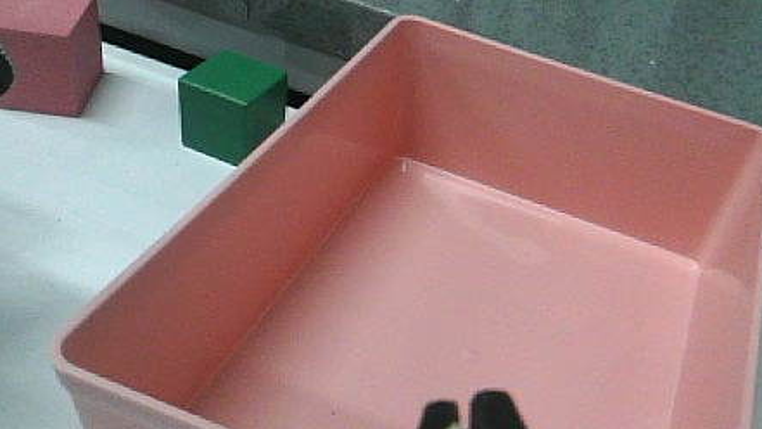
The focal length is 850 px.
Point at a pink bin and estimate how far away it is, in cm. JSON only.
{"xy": [477, 215], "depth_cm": 54.6}
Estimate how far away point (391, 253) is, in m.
0.50
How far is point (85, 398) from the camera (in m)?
0.29
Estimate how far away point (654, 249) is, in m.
0.55
